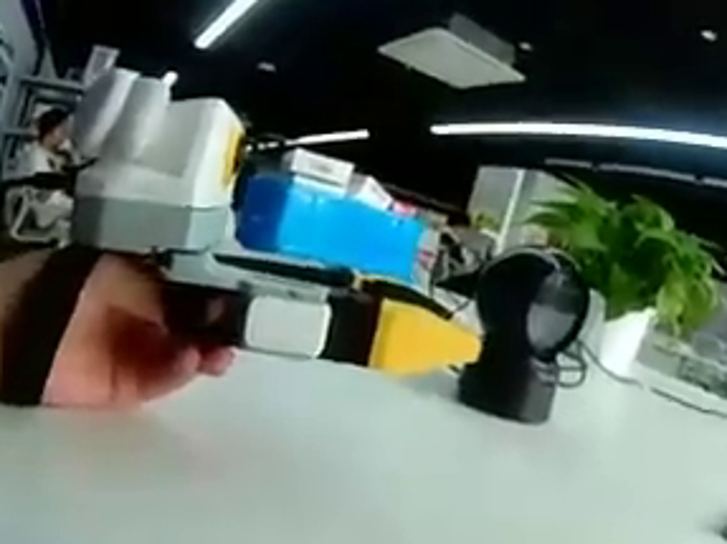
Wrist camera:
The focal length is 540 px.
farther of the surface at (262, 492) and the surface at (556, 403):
The surface at (556, 403).
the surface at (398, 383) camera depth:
43 cm.
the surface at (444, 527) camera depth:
20 cm.
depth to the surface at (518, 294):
40 cm.
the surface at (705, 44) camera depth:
269 cm.
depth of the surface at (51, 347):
21 cm.
